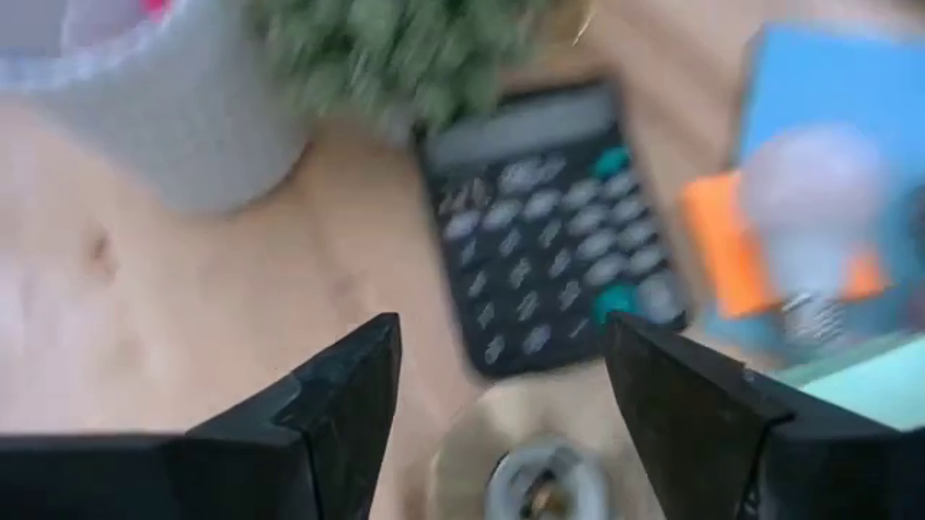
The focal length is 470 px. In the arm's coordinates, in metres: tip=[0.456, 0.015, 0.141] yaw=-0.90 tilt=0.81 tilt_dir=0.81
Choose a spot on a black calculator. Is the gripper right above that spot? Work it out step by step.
Black calculator: pixel (547, 226)
Spot straight below the gripper: (524, 411)
Gap right in the picture ≈ 0.018 m
Gap up in the picture ≈ 0.092 m
Picture right, in the arm's axes = (cos(yaw), sin(yaw)) = (cos(-0.90), sin(-0.90)) = (0.622, -0.783)
Picture up, in the arm's axes = (-sin(yaw), cos(yaw)) = (0.783, 0.622)
Move = gap right · picture right + gap up · picture up = 0.018 · (0.622, -0.783) + 0.092 · (0.783, 0.622) = (0.083, 0.043) m
Goal = tip + move = (0.456, 0.015) + (0.083, 0.043) = (0.539, 0.058) m
Distance to move = √(0.083² + 0.043²) = 0.093 m
Lined up (within 0.02 m)? 0.093 ≥ 0.02, so no
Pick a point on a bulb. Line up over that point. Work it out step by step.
Bulb: pixel (811, 185)
Spot straight below the gripper: (524, 411)
Gap right in the picture ≈ 0.146 m
Gap up in the picture ≈ 0.101 m
Picture right, in the arm's axes = (cos(yaw), sin(yaw)) = (cos(-0.90), sin(-0.90)) = (0.622, -0.783)
Picture up, in the arm's axes = (-sin(yaw), cos(yaw)) = (0.783, 0.622)
Move = gap right · picture right + gap up · picture up = 0.146 · (0.622, -0.783) + 0.101 · (0.783, 0.622) = (0.170, -0.051) m
Goal = tip + move = (0.456, 0.015) + (0.170, -0.051) = (0.626, -0.036) m
Distance to move = √(0.170² + (-0.051)²) = 0.177 m
Lined up before moving (within 0.02 m)? 0.177 ≥ 0.02, so no
